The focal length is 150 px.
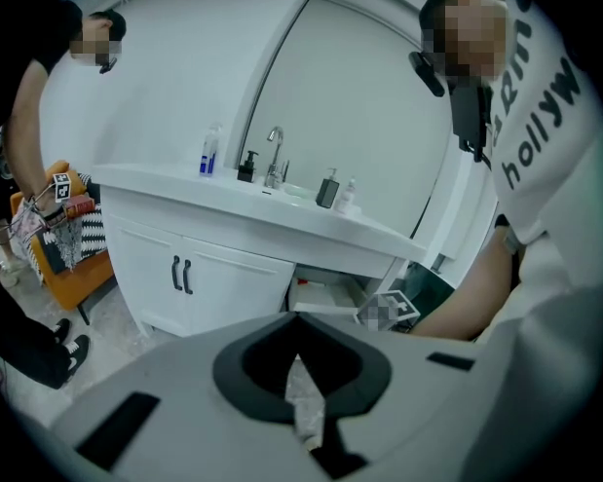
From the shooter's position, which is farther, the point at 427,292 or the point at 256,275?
the point at 427,292

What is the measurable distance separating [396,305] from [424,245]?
1.27 metres

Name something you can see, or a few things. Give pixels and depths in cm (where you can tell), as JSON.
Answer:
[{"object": "cabinet doors", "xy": [207, 282], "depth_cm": 36.3}, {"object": "open drawer", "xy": [324, 290], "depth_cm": 48.2}, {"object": "tap", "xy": [273, 159]}, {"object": "orange seat", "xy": [82, 275]}]

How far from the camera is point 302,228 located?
294mm

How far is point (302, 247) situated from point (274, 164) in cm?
47.4

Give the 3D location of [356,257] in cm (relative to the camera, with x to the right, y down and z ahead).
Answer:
(14.6, 4.4, 37.8)

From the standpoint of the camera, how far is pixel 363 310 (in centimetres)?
22.4

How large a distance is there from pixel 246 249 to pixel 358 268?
30.1 cm

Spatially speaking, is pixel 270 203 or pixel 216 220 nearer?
pixel 270 203

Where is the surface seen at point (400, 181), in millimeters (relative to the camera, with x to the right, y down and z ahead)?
(785, -469, 989)

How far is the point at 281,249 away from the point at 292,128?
0.84m

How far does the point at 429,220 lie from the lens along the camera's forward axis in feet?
3.48

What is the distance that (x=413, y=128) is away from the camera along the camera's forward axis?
81.0cm

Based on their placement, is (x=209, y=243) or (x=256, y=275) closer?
(x=209, y=243)

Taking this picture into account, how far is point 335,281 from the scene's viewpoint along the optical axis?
50.6 cm

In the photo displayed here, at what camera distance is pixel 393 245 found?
342mm

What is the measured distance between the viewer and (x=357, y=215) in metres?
0.74

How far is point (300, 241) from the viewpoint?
342 millimetres
